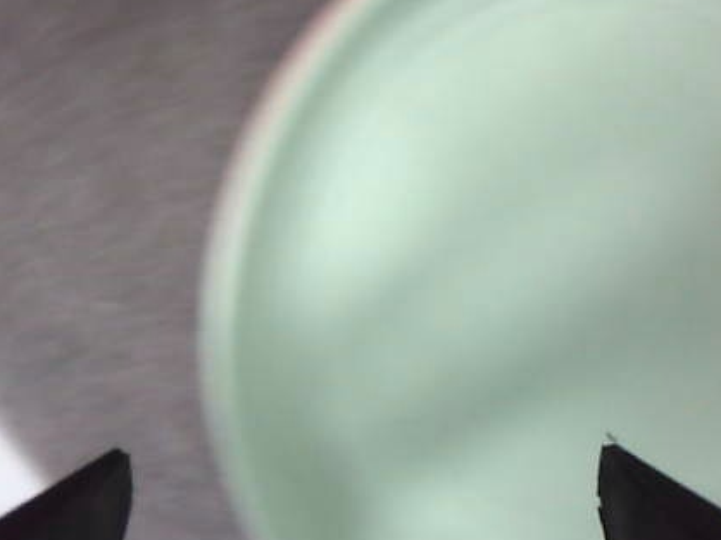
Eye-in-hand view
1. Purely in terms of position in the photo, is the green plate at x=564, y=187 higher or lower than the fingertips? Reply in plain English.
The green plate at x=564, y=187 is higher in the photo.
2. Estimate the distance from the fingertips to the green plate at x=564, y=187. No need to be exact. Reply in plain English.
The gap is 11cm.
